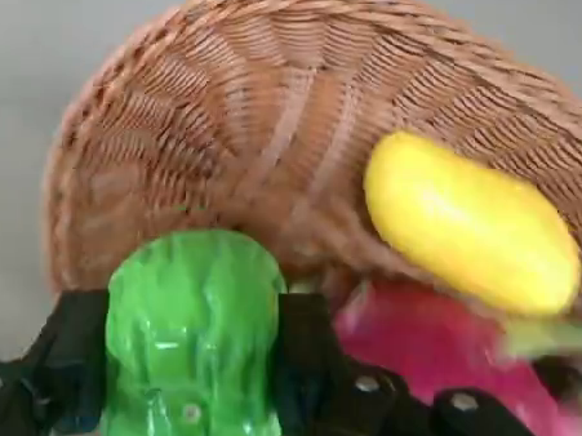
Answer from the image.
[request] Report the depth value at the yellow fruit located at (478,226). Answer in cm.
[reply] 23.3 centimeters
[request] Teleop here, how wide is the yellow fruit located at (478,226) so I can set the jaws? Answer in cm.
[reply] 6.0 centimeters
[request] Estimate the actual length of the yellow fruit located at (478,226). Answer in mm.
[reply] 113 millimeters
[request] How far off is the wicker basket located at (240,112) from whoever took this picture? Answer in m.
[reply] 0.287 meters
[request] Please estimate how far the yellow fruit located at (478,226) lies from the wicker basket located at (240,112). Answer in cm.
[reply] 13.6 centimeters
